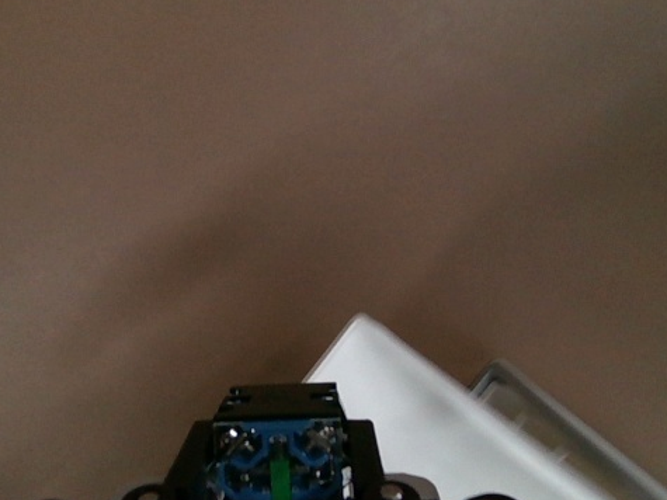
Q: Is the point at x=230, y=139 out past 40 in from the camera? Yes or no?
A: no
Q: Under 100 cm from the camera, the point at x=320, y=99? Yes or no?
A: yes
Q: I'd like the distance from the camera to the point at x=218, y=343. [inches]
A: approx. 19.2 in
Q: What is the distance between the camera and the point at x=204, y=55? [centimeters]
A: approx. 45.4 cm
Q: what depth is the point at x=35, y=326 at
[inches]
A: approx. 18.9 in
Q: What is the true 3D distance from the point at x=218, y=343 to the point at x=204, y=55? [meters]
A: approx. 0.251 m
